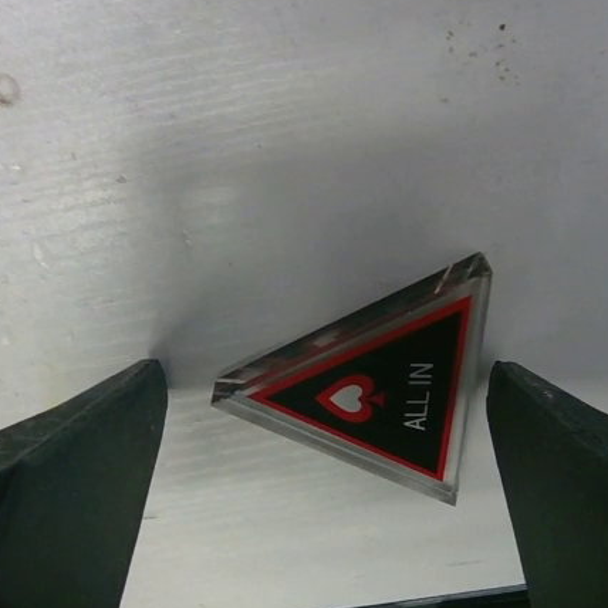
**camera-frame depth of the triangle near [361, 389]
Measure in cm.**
approx. 14.7 centimeters

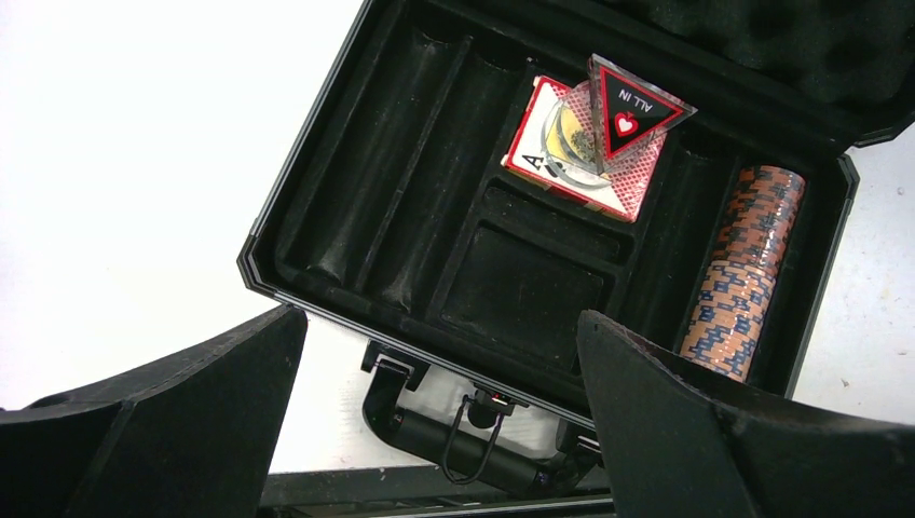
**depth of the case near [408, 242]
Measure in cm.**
approx. 29.8 centimeters

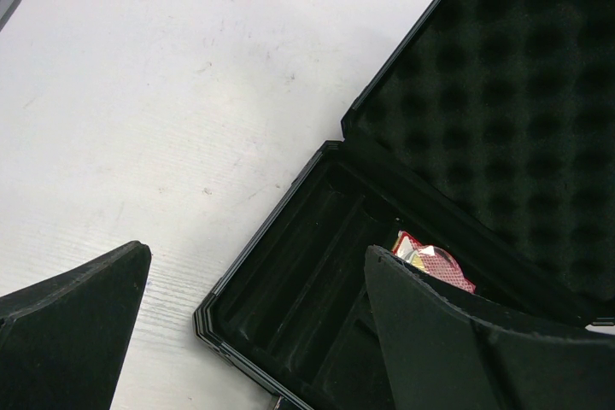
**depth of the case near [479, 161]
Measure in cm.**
approx. 34.0 centimeters

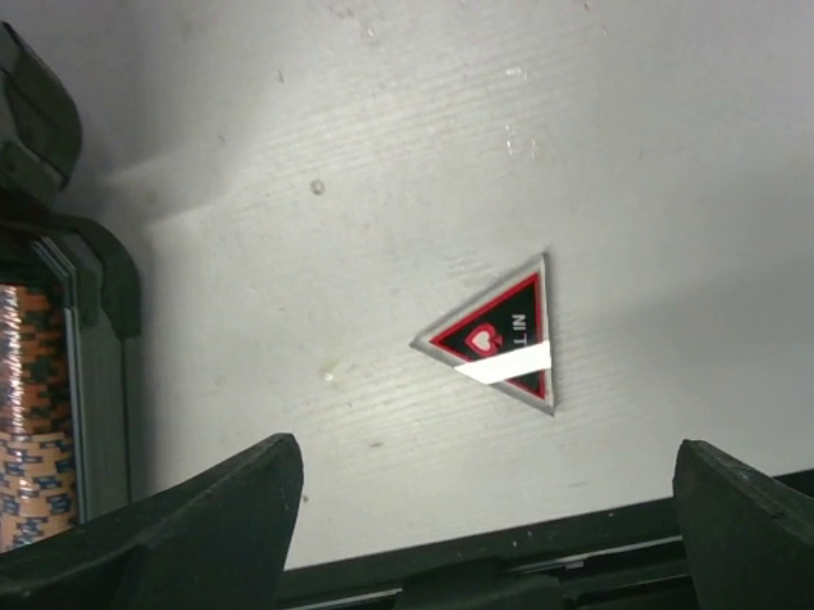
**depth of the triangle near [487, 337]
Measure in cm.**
approx. 29.1 centimeters

